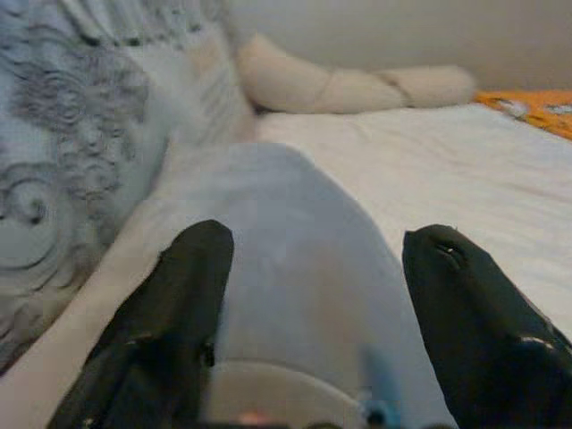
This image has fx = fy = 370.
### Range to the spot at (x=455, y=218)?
Close to 54.6cm.

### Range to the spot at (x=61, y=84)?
Close to 19.8cm.

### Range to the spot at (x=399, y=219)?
Close to 54.6cm.

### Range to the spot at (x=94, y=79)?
Close to 23.2cm.

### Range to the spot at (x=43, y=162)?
Close to 17.4cm.

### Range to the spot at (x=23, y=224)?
Close to 15.4cm.

